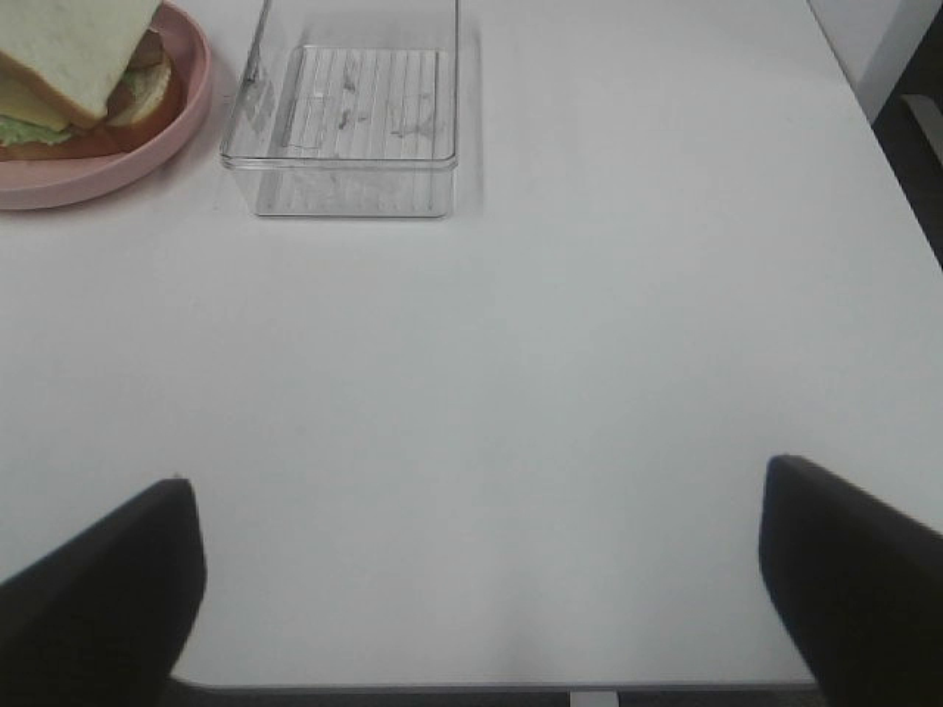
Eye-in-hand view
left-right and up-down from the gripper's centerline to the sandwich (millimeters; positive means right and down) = [-222, -51]
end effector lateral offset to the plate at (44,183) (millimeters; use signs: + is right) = -237
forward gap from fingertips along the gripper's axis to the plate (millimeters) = 330
